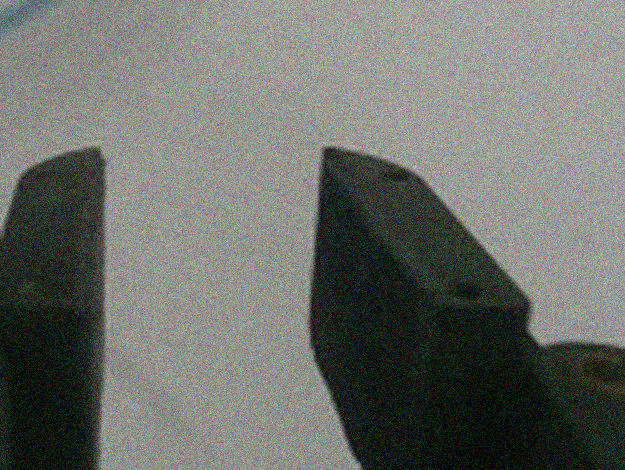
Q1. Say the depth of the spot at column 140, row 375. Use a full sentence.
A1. The spot at column 140, row 375 sits 20.7 centimeters from the camera.

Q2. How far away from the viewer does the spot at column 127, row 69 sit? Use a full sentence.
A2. In this image, the depth of the spot at column 127, row 69 is roughly 24.6 centimeters.

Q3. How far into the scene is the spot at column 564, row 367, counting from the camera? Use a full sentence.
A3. The z-distance from the camera to the spot at column 564, row 367 is 7.7 centimeters.

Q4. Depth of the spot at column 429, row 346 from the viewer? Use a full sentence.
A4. In camera coordinates, the spot at column 429, row 346 has a depth of 7.8 centimeters.

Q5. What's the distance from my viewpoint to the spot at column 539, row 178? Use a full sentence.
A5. From the look of it, the spot at column 539, row 178 is 25.2 centimeters from the camera.

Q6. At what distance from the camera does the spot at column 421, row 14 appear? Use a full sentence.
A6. The distance between the lens and the spot at column 421, row 14 is 27.3 centimeters.

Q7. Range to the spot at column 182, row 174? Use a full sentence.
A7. From the viewpoint of this photo, the spot at column 182, row 174 is 23.3 centimeters away.

